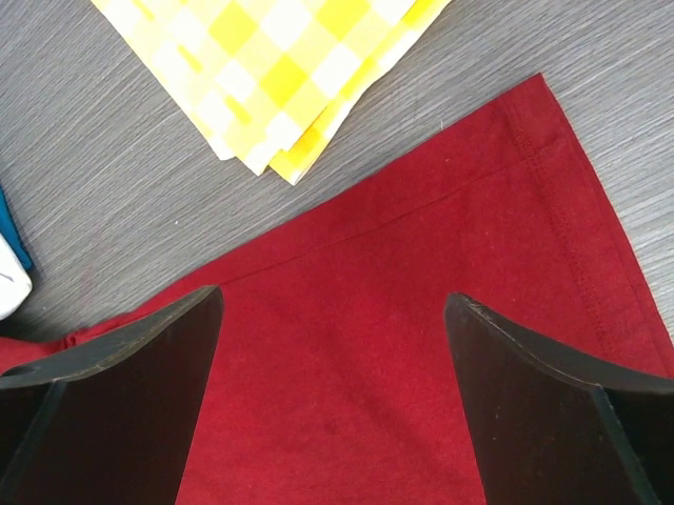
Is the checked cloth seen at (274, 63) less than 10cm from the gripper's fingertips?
No
